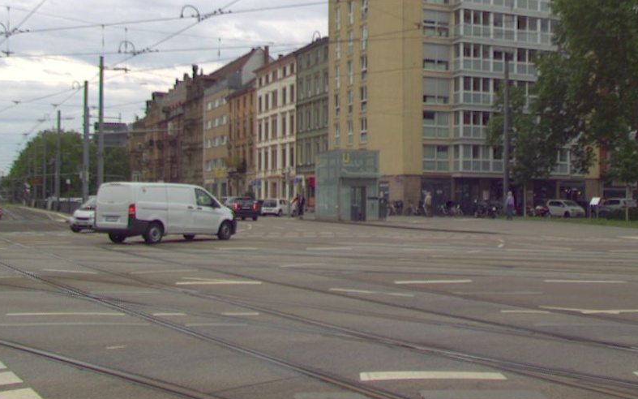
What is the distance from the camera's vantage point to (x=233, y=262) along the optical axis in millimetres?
19058

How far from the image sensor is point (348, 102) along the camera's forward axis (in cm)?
7484

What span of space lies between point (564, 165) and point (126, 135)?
37.4 metres

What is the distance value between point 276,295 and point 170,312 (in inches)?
84.0

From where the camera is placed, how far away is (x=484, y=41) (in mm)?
66309

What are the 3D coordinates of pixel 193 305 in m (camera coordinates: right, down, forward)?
(-1.67, 1.37, 10.94)

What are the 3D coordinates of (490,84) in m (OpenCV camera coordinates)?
(14.25, -9.24, 66.39)

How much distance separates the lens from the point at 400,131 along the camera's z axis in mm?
64891

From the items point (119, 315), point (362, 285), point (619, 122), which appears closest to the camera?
point (119, 315)

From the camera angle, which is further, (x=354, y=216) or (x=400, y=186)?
(x=400, y=186)

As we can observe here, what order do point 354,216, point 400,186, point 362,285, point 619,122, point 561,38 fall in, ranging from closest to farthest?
point 362,285 < point 354,216 < point 619,122 < point 561,38 < point 400,186

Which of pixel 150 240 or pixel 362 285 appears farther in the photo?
pixel 150 240

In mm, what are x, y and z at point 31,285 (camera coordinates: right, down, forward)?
(-4776, 1388, 13688)

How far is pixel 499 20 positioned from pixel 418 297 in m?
58.8

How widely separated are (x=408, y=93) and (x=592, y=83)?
15.7 m

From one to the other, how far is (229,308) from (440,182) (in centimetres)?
5670

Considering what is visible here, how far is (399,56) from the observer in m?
65.1

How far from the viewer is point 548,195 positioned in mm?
70882

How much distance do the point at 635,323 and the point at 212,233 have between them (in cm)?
1921

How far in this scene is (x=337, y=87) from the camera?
76.5 meters

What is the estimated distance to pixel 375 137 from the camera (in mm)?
69052

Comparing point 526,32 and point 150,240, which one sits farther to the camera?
point 526,32

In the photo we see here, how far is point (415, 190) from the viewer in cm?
6520
